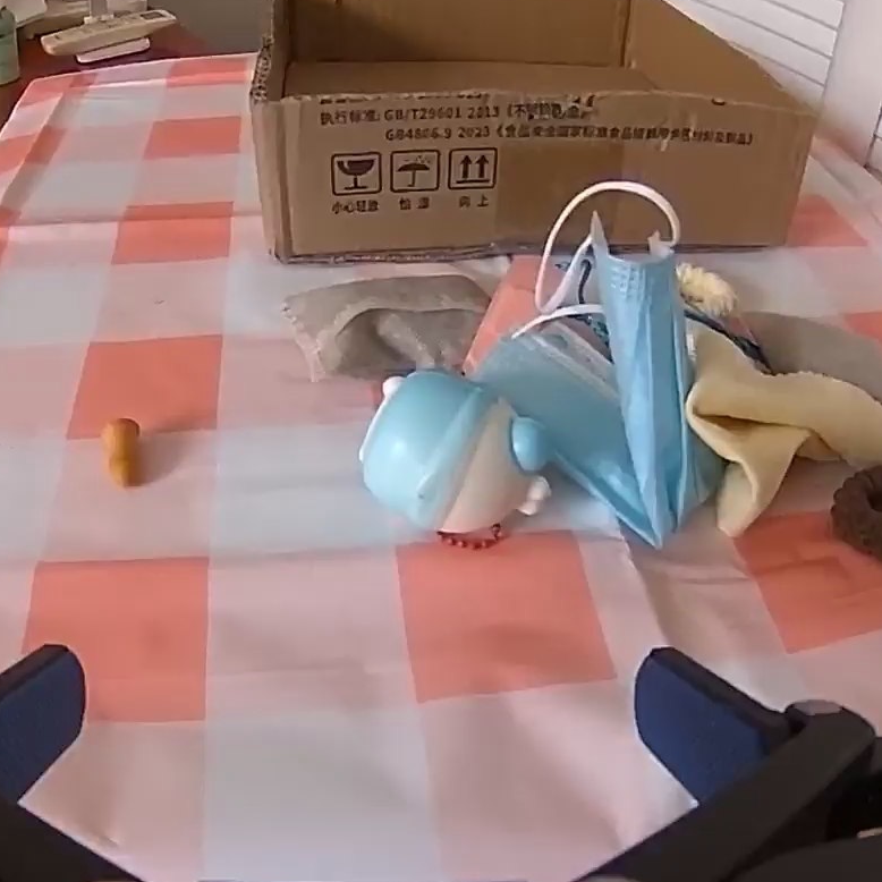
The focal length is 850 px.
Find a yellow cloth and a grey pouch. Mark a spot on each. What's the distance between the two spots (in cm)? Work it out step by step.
Yellow cloth: at (769, 420), depth ≈ 23.3 cm
Grey pouch: at (383, 317), depth ≈ 30.4 cm
Difference across the image ≈ 12.1 cm
Depth difference = 30.4 - 23.3 = 7.1 cm
Straight-line distance = sqrt(difference across the image^2 + depth difference^2) = sqrt(12.1^2 + 7.1^2) = 14.0 cm
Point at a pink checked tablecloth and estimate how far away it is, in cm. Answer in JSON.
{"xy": [191, 624], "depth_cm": 23.6}
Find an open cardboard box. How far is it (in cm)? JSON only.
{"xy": [531, 147], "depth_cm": 33.2}
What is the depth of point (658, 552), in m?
0.250
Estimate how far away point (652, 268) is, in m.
0.210
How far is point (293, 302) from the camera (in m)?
0.334
